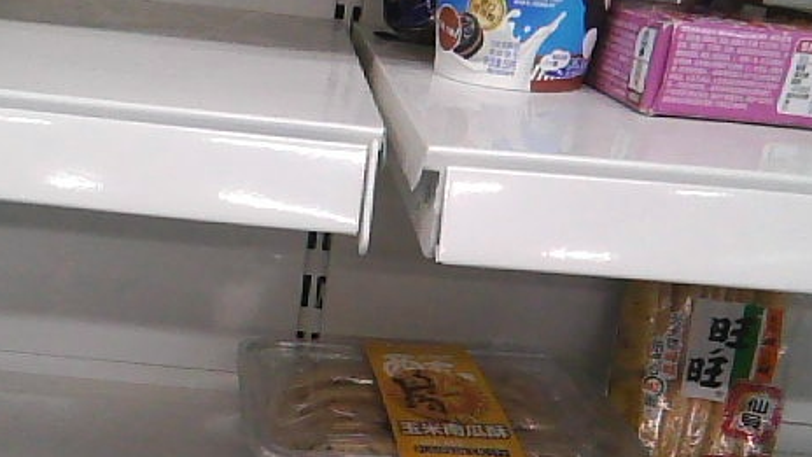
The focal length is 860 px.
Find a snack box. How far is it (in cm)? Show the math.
Pixel: (664, 60)
Endpoints: (716, 117), (731, 20)
Size in pixels = sqrt((731 - 716)^2 + (117 - 20)^2) = 98 px
Actual size ≈ 3.5 cm
Distance = focal length * actual size / size in pixels = 860 * 3.5 / 98 = 30.7 cm
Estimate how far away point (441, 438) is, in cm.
49.9
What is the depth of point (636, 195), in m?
0.25
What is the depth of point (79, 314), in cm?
68.7
